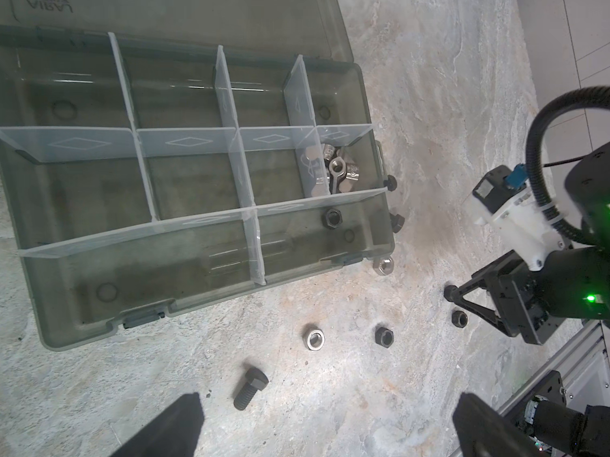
Taking the grey-green organizer case at x=157, y=139 as the fixed target, in which direction, right or left, must the black nut at x=384, y=334 travel within the frame? -> left
To be placed on the black nut at x=384, y=334, does the grey-green organizer case at x=157, y=139 have to go down or up in the frame? -> down
Which way, closer to the camera or farther from it, must the grey-green organizer case at x=157, y=139 be carried to arrive at the black nut at x=384, y=334? -> farther
